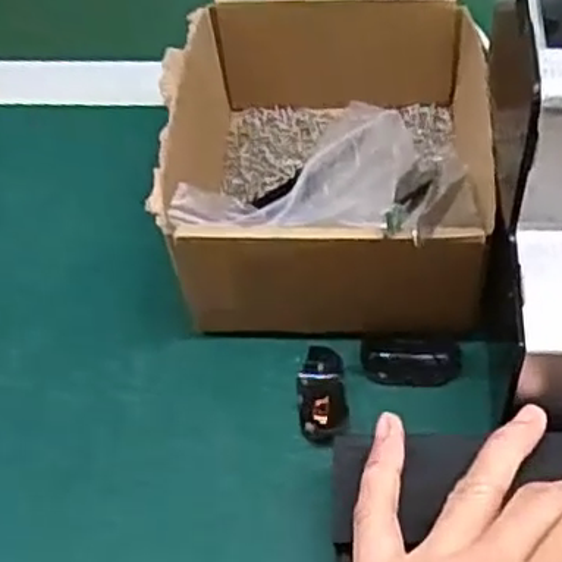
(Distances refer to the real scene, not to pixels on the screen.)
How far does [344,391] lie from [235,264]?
74mm

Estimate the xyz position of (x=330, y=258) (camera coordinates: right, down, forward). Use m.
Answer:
(0.022, -0.010, 0.390)

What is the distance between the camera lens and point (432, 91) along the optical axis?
50.5 centimetres

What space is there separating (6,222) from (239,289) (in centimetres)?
18.4

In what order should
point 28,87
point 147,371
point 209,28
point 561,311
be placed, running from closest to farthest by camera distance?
point 561,311 → point 147,371 → point 209,28 → point 28,87

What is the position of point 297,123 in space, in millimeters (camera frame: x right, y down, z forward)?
(10, -89, 510)

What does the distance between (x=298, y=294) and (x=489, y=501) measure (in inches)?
5.68

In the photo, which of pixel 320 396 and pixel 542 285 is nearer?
pixel 542 285

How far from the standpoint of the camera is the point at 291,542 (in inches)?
13.94

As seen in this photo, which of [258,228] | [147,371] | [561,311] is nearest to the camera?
[561,311]

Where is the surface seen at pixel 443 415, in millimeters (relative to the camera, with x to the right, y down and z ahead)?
(70, 58, 368)

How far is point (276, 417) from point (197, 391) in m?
0.042

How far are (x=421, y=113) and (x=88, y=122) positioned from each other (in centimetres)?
20.3

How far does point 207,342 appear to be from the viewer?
0.431 m

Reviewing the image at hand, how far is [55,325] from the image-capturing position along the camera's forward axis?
45.4cm

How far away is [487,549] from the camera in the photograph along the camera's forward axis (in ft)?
0.878

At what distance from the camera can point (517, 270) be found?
32.8 cm

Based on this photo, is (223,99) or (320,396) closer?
(320,396)

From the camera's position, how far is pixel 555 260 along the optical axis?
0.328 metres

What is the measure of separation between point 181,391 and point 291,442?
0.204ft

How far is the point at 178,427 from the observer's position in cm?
39.8

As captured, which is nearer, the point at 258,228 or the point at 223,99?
the point at 258,228

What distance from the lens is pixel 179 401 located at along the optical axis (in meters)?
0.409
